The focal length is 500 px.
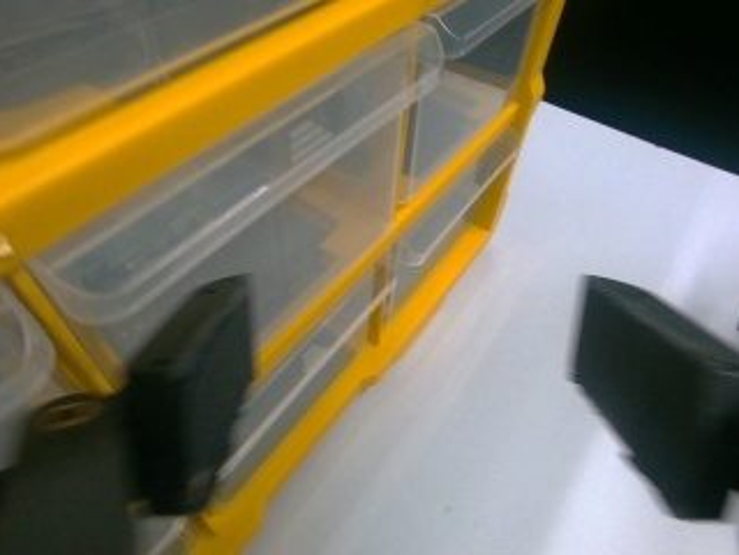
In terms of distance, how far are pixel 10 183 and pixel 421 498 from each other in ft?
0.769

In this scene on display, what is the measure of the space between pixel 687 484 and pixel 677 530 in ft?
0.768

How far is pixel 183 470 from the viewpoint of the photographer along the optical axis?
0.069 m

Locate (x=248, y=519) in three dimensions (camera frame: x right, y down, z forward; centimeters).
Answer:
(-5.4, 10.8, 22.3)

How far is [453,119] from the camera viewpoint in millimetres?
219

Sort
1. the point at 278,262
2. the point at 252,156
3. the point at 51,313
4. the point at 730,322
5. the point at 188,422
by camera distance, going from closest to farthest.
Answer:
the point at 188,422 → the point at 51,313 → the point at 252,156 → the point at 278,262 → the point at 730,322

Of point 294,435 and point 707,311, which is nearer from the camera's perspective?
point 294,435

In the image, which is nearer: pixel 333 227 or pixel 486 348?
pixel 333 227

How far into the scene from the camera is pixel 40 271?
8.0cm

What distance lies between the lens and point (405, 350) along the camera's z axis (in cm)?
30.1

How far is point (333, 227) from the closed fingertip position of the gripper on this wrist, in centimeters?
6.9

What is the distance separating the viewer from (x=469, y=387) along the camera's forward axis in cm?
29.5

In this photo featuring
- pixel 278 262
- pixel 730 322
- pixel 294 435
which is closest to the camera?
pixel 278 262

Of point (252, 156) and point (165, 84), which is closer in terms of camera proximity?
point (165, 84)

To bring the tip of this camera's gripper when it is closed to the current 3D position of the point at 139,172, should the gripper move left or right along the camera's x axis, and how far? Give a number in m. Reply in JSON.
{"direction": "left", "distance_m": 0.051}

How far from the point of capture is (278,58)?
10.3 cm

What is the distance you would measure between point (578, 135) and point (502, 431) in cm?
30.4

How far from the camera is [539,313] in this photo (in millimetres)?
331

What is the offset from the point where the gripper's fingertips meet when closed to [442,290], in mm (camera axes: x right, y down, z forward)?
(35, 0, 196)

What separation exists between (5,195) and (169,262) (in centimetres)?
2.7

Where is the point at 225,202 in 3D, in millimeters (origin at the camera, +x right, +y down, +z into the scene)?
(-31, -16, 109)

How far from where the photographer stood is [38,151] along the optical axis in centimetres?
7.8

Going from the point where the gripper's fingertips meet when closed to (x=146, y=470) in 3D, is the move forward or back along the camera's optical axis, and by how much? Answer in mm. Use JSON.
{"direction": "back", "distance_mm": 44}

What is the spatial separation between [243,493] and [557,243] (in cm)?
27.4

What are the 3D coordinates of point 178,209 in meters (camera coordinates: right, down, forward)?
(-0.038, -0.014, 0.101)

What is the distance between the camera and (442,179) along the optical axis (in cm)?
23.0

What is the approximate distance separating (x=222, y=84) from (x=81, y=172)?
1.22 inches
